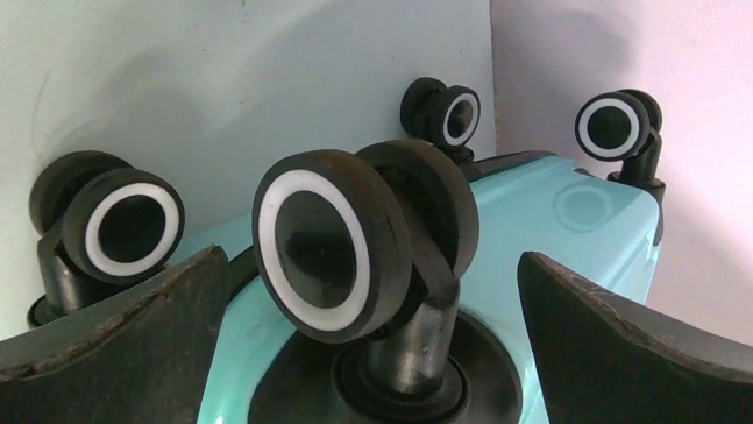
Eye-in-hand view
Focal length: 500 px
Tell me how much farther the gripper must advance to line up with the black wheel seen at (77, 167). In cm, please. Round it. Digits only.
8
left/right distance from the fingertips to the black wheel seen at (77, 167)
In cm, please. Round it. Digits only. Count left as positive.
+14
